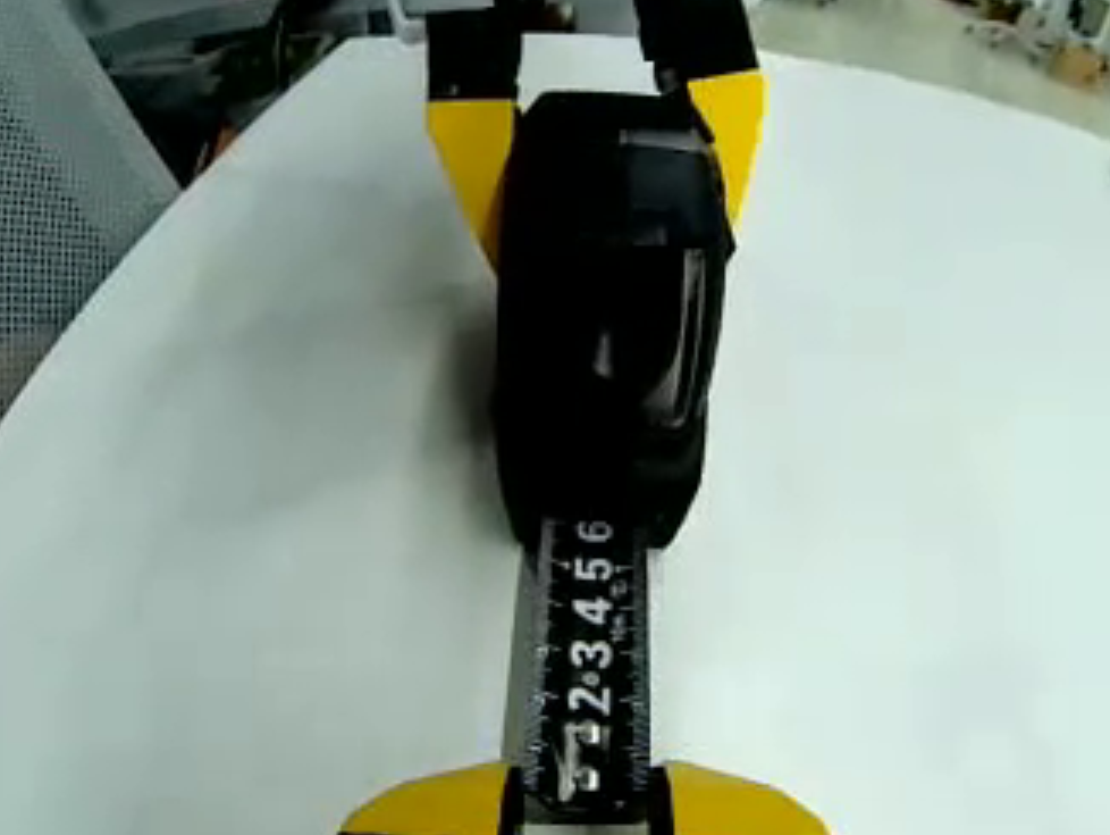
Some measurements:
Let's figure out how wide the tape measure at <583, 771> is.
~2.2 cm

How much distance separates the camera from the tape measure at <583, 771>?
~12.0 cm

